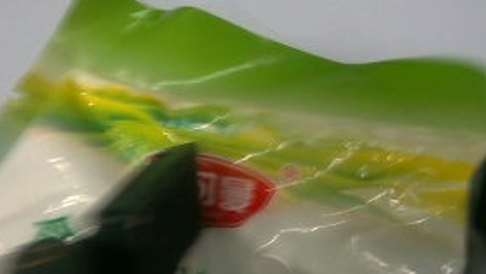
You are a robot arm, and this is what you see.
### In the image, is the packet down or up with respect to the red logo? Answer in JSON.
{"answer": "up"}

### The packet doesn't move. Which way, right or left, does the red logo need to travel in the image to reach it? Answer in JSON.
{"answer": "right"}

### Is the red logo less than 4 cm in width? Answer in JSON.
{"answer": true}

